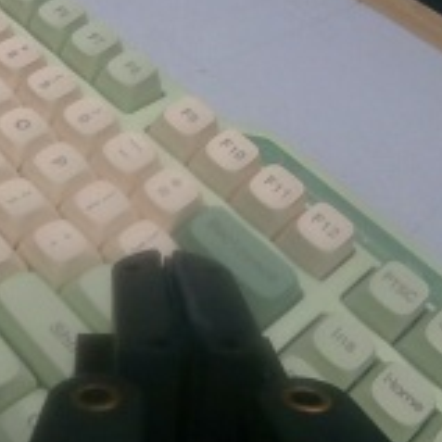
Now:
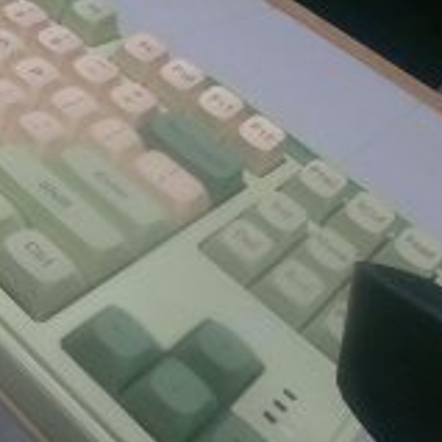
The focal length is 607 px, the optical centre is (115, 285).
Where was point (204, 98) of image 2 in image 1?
[256, 182]
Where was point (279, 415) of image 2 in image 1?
out of view
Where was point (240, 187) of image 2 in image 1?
[295, 299]
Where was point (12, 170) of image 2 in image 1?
[20, 312]
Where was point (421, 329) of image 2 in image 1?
on the gripper
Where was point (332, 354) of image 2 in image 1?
out of view
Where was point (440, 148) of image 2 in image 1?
out of view
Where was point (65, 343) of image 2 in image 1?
out of view
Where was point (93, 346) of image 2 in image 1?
out of view
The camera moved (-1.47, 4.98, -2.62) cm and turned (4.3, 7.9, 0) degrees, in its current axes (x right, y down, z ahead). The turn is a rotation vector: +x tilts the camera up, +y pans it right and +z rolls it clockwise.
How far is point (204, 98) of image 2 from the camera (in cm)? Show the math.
Same point in image 1: (256, 182)
Lens distortion: small
With the camera's turn undone = (256, 182) rotated by (-4.3, -7.9, 0) degrees = (169, 230)
Disparity in y = 230 - 98 = 132 px
Pixels from centre = 230 - 285 = -55 px
Depth = (focal length * move down - pixels from centre * move ahead) / disparity = (607 * 4.98 - (-55) * (-2.62)) / 132 = (3022.86 - 144.1) / 132 = 2878.76 / 132 = 21.8 cm
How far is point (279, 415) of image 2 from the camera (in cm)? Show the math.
Same point in image 1: out of view, so can't triangulate
Depth: about 15.0 cm
